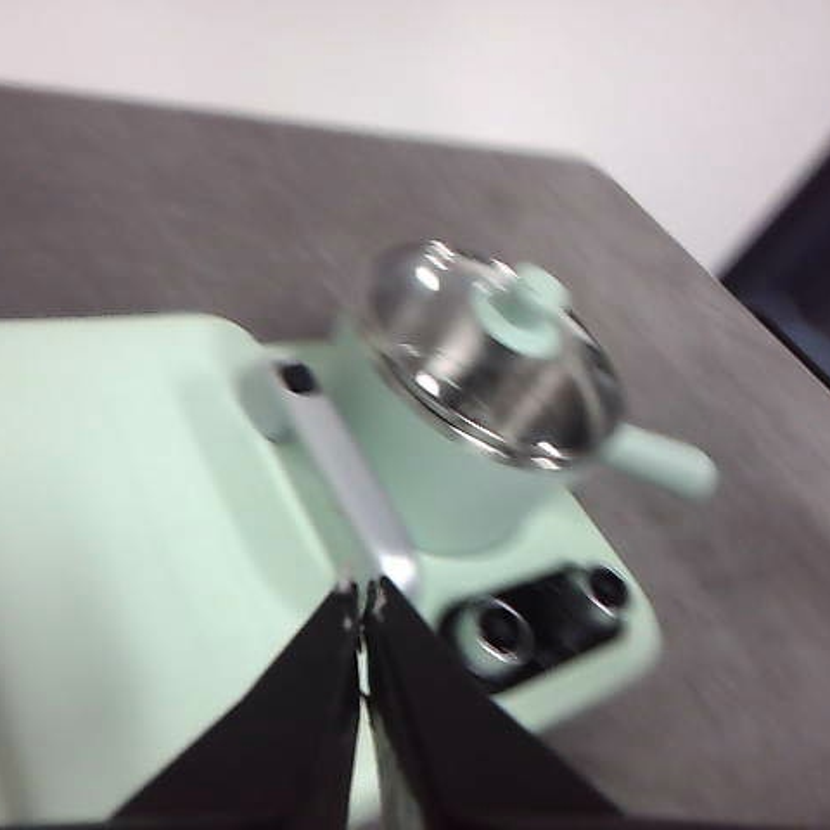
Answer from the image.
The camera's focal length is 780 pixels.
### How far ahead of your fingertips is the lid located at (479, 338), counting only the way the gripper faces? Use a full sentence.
In the gripper's forward direction, the gap from the tips to the lid located at (479, 338) measures 28.2 centimeters.

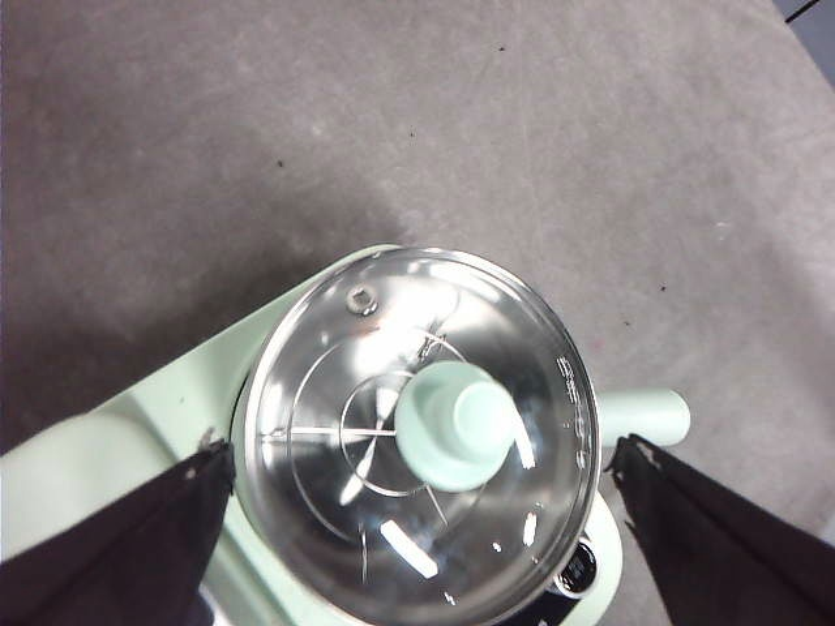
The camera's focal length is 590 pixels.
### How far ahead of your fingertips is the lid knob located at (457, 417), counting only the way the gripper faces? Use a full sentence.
In the gripper's forward direction, the gap from the tips to the lid knob located at (457, 417) measures 7.6 centimeters.

